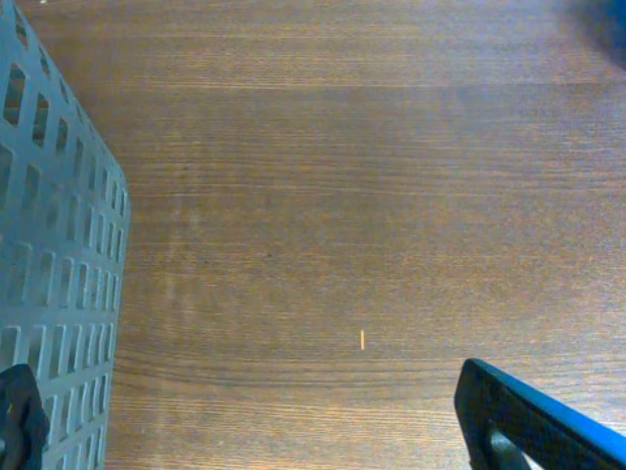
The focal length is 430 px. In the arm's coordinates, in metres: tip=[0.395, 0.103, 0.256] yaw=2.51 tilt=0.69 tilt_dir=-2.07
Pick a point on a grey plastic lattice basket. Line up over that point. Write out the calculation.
Grey plastic lattice basket: pixel (4, 276)
Going straight down, the gripper lands at: (282, 349)
Offset right in the picture ≈ -0.107 m
Offset up in the picture ≈ 0.033 m
Picture right, in the arm's axes = (cos(yaw), sin(yaw)) = (cos(2.51), sin(2.51)) = (-0.807, 0.590)
Picture up, in the arm's axes = (-sin(yaw), cos(yaw)) = (-0.590, -0.807)
Move = offset right × picture right + offset up × picture up = -0.107 × (-0.807, 0.590) + 0.033 × (-0.590, -0.807) = (0.067, -0.090) m
Target = tip + move = (0.395, 0.103) + (0.067, -0.090) = (0.462, 0.013) m
Length of the move = √(0.067² + (-0.090)²) = 0.112 m
Lined up before moving (within 0.02 m)? 0.112 ≥ 0.02, so no
